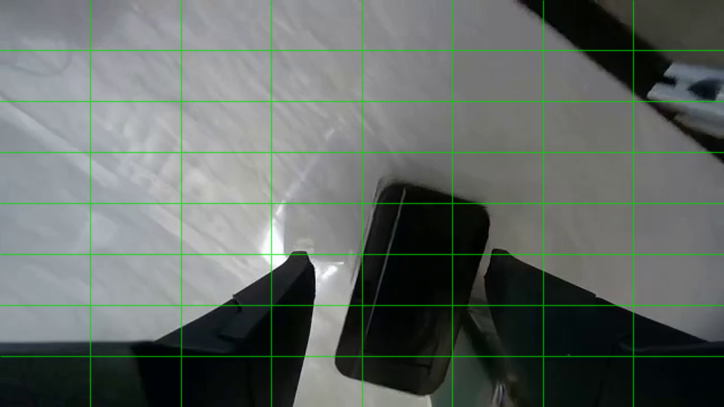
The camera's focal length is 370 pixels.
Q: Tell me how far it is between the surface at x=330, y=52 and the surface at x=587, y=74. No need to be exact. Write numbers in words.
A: thirteen centimetres
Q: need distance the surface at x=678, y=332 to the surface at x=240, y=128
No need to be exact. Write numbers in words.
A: eighteen centimetres
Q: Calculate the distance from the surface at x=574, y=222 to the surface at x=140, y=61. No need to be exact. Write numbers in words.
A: twenty-four centimetres
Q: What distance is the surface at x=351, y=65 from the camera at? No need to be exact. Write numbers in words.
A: nineteen centimetres
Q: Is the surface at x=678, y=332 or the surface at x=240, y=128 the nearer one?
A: the surface at x=678, y=332
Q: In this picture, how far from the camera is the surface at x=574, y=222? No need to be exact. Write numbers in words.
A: twenty centimetres
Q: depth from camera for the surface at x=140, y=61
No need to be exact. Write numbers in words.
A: eighteen centimetres
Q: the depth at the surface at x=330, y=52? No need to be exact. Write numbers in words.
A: nineteen centimetres
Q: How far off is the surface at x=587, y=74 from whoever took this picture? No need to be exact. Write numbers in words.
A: nineteen centimetres
